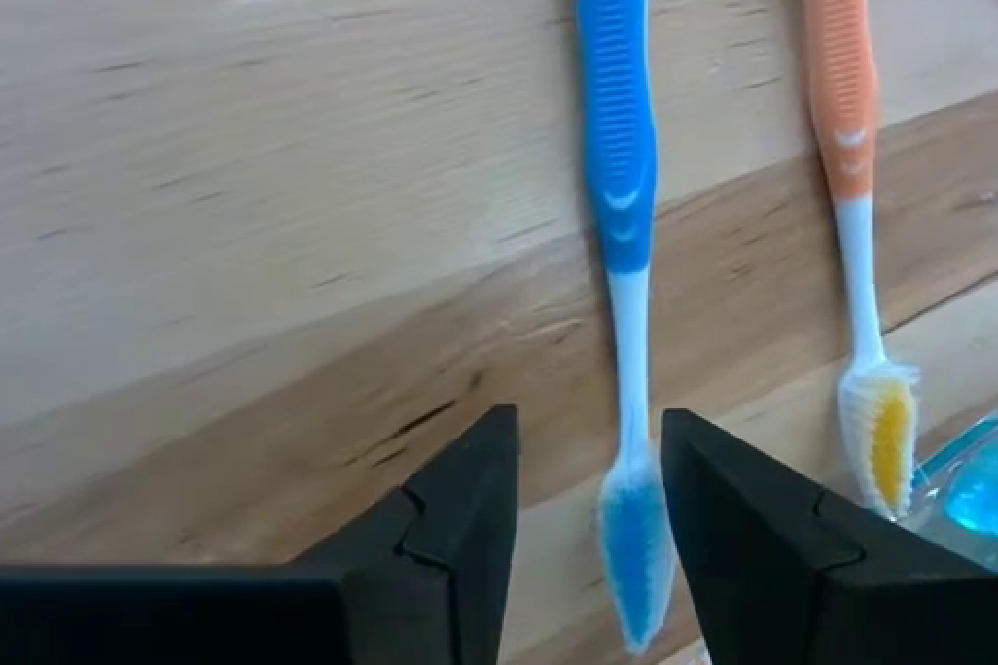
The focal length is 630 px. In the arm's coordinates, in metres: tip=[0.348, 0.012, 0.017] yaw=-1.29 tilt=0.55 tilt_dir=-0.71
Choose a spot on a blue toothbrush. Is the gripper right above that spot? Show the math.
Blue toothbrush: at (621, 282)
Where the gripper would land: (572, 432)
Gap right in the image ≈ 0.008 m
Gap up in the image ≈ 0.027 m
Image right, in the arm's axes = (cos(yaw), sin(yaw)) = (cos(-1.29), sin(-1.29)) = (0.277, -0.961)
Image up, in the arm's axes = (-sin(yaw), cos(yaw)) = (0.961, 0.277)
Move = gap right * image right + gap up * image up = 0.008 * (0.277, -0.961) + 0.027 * (0.961, 0.277) = (0.028, 0.000) m
New position = tip + move = (0.348, 0.012) + (0.028, 0.000) = (0.376, 0.012) m
Length of the move = sqrt(0.028^2 + 0.000^2) = 0.028 m
Lined up (within 0.02 m)? 0.028 >= 0.02, so no
